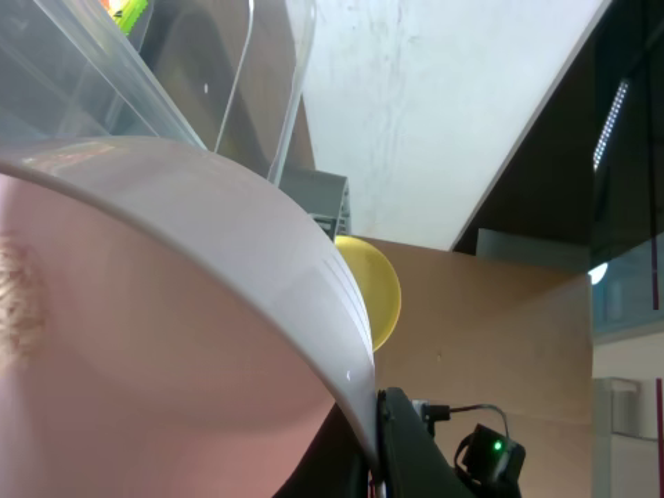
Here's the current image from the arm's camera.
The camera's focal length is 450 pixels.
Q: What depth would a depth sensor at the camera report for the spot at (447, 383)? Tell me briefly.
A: Maybe 114.8 centimeters.
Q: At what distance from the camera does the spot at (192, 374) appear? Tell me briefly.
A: About 15.4 centimeters.
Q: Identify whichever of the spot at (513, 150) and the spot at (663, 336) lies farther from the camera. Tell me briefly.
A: Farther: the spot at (663, 336)
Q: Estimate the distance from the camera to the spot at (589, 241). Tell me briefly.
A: I'd estimate 113.3 centimeters.
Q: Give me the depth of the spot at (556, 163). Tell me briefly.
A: I'd say 81.4 centimeters.
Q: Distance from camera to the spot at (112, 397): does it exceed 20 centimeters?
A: No.
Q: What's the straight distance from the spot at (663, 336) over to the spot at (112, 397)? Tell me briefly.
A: 196.5 centimeters
